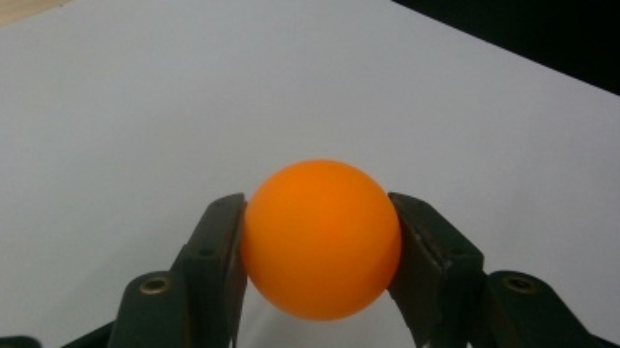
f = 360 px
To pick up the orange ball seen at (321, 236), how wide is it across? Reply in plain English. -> Looks like 3.5 cm.
